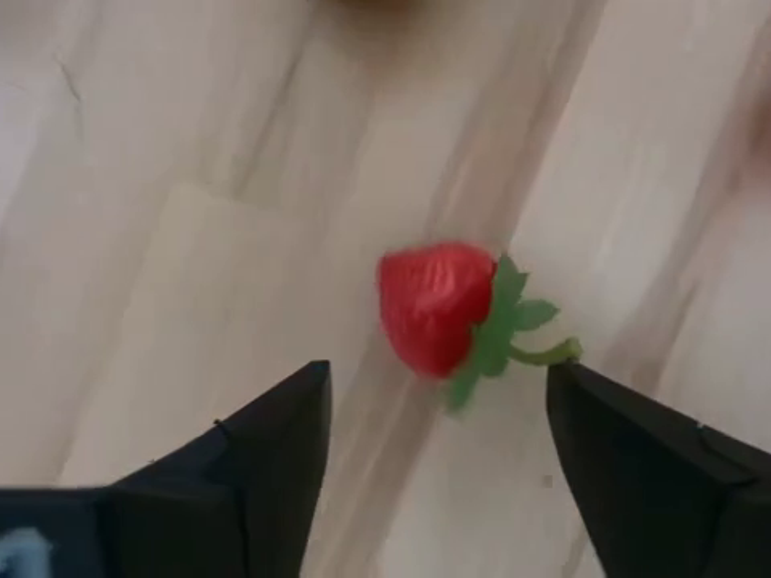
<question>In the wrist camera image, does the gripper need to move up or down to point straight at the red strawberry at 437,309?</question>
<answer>Up</answer>
